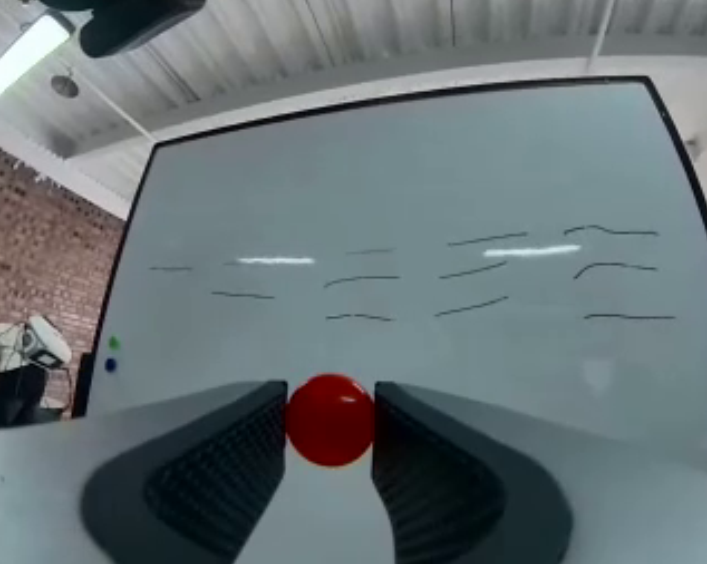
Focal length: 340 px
Prompt: Estimate the distance from the camera to the whiteboard seen at (505,190). Use a full sentence.
Response: The whiteboard seen at (505,190) lies at roughly 20.5 inches from the camera.

Prompt: How far away does the spot at pixel (400,342) sit from the point where this was shot? Use a full sentence.
Response: From the lens, the spot at pixel (400,342) is about 19.8 inches away.

Prompt: Now find how far the spot at pixel (94,288) is from the whiteboard seen at (505,190). Use a full sentence.
Response: The distance of the whiteboard seen at (505,190) from the spot at pixel (94,288) is about 156.8 inches.

Prompt: Let me know the depth of the spot at pixel (81,286). Use a full sentence.
Response: The z-distance from the camera to the spot at pixel (81,286) is 115.4 inches.

Prompt: What's the distance between the spot at pixel (255,12) and the spot at pixel (233,83)? Use a full sentence.
Response: The real-world distance between the spot at pixel (255,12) and the spot at pixel (233,83) is approximately 25.4 inches.

